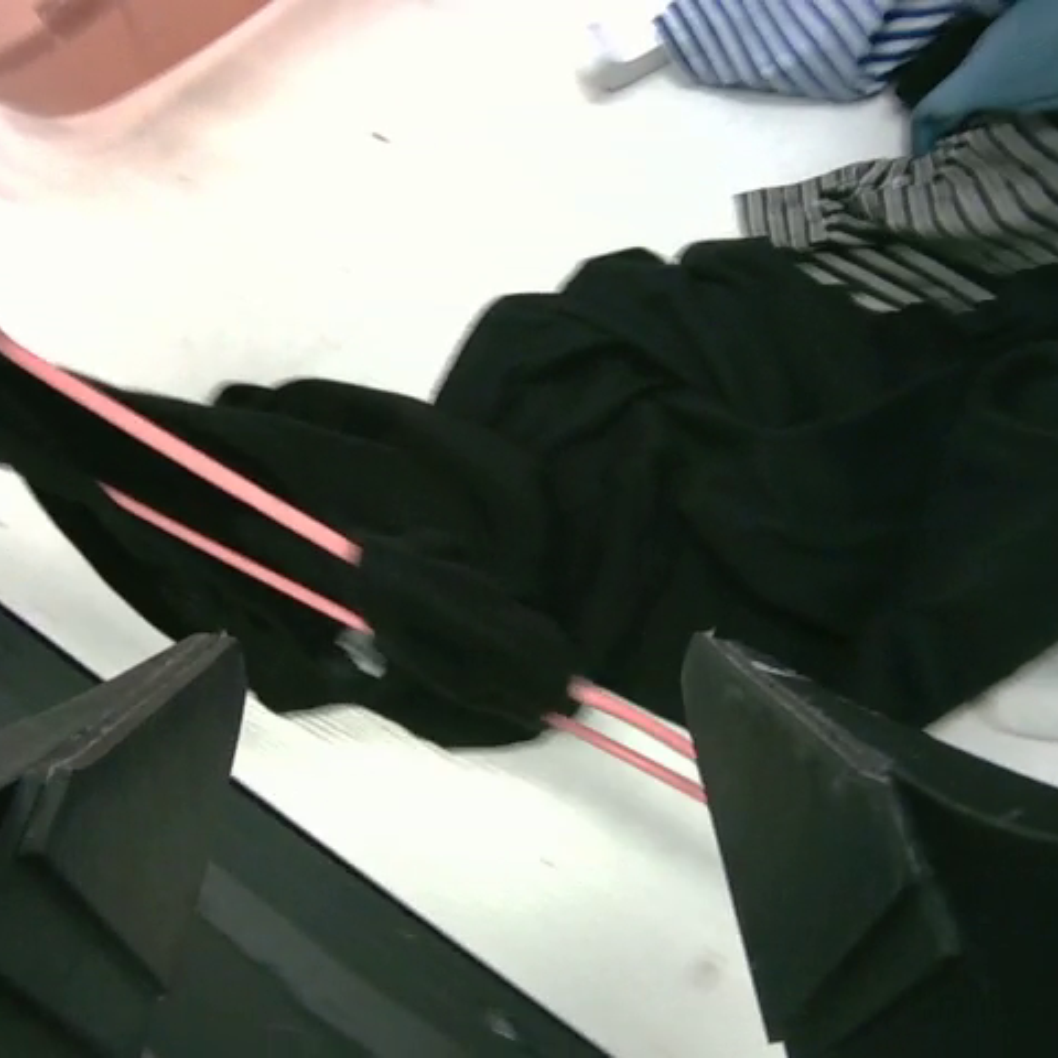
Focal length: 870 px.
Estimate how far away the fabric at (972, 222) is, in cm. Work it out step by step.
Actual size ≈ 6.8 cm
Endpoints: (948, 137), (993, 294)
Size in the image = √((993 − 948)² + (294 − 137)²) = 163 px
Depth = focal length × actual size / size in the image = 870 × 6.8 / 163 = 36.3 cm
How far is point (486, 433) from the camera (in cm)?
44.3
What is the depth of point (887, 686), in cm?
38.1
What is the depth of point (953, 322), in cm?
37.9
